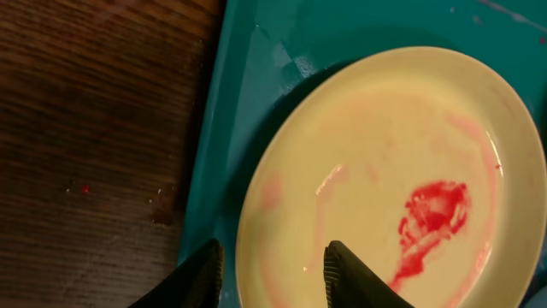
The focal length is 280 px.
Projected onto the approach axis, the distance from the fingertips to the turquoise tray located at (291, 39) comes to 3 inches.
